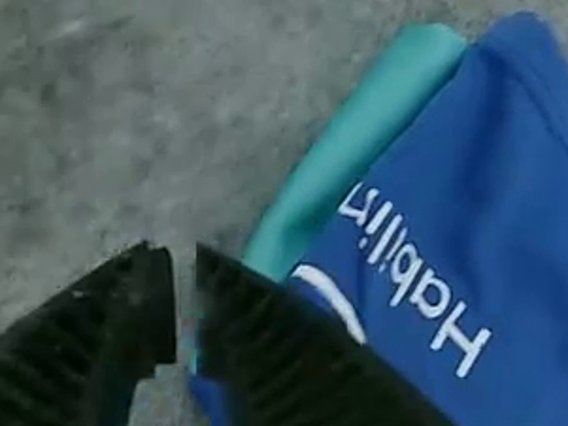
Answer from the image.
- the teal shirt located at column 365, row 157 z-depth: 28.1 cm
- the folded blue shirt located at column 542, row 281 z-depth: 30.0 cm
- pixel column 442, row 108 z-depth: 28.0 cm
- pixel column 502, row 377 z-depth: 29.7 cm
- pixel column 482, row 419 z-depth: 29.4 cm
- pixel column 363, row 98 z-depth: 28.7 cm
